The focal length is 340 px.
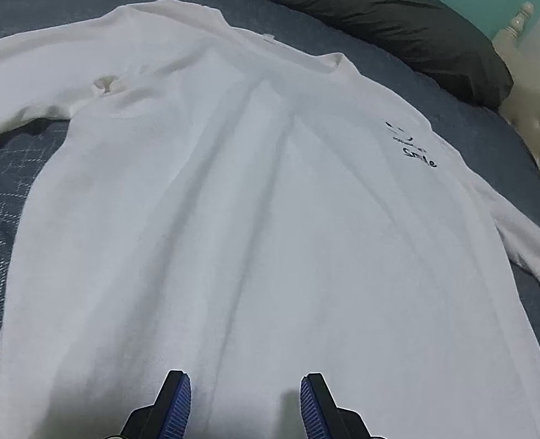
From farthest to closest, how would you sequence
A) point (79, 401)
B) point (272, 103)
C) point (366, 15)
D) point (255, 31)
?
point (366, 15), point (255, 31), point (272, 103), point (79, 401)

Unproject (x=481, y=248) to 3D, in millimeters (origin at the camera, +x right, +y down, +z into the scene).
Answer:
(203, 17, 280)

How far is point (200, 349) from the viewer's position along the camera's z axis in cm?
11.6

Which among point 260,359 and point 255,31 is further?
point 255,31

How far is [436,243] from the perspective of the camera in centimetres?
24.0

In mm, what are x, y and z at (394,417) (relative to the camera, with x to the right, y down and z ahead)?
(60, 87, 129)

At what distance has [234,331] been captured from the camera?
0.418 feet

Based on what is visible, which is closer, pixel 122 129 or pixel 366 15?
pixel 122 129

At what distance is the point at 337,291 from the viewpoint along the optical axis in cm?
16.4

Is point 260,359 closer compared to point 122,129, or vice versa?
point 260,359

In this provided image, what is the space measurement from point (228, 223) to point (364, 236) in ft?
0.290

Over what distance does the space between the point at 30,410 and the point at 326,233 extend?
0.165m

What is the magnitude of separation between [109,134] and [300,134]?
137mm

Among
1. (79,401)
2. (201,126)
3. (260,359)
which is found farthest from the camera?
(201,126)

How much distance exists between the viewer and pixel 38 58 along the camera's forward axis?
205mm

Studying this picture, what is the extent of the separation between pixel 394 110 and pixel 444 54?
63.8 centimetres

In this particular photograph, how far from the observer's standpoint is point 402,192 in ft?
0.867

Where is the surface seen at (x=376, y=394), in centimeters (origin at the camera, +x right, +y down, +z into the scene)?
(5.0, 7.7, 13.3)

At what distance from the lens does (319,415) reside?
0.275ft

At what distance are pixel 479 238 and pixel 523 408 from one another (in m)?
0.167

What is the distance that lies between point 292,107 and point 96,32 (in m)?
0.209

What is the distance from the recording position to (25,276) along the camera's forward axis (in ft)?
0.338

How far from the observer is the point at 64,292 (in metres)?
0.108
